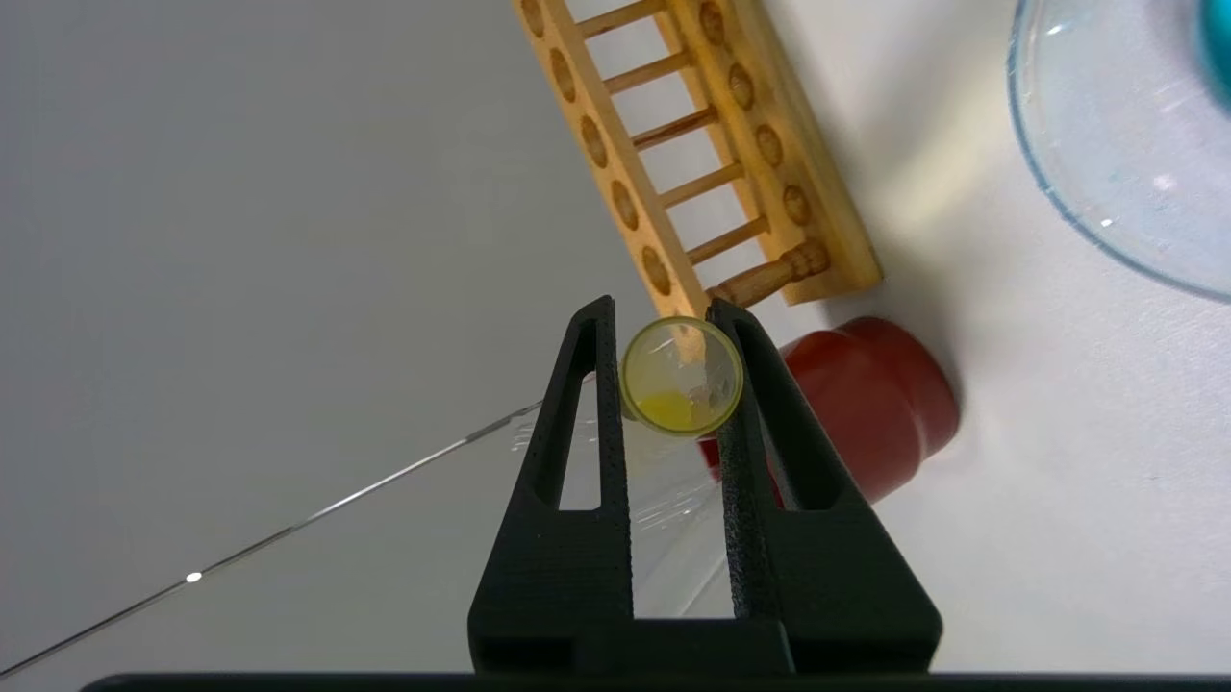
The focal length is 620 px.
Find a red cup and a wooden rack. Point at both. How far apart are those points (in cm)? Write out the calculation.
Red cup: at (866, 371), depth ≈ 25.7 cm
Wooden rack: at (728, 61), depth ≈ 27.7 cm
Gap in the image plane ≈ 14.8 cm
Depth gap = 27.7 - 25.7 = 2.0 cm
Distance = sqrt(gap in the image plane^2 + depth gap^2) = sqrt(14.8^2 + 2.0^2) = 14.9 cm
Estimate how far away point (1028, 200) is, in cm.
19.3
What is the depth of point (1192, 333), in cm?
16.8
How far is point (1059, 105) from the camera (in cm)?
17.0
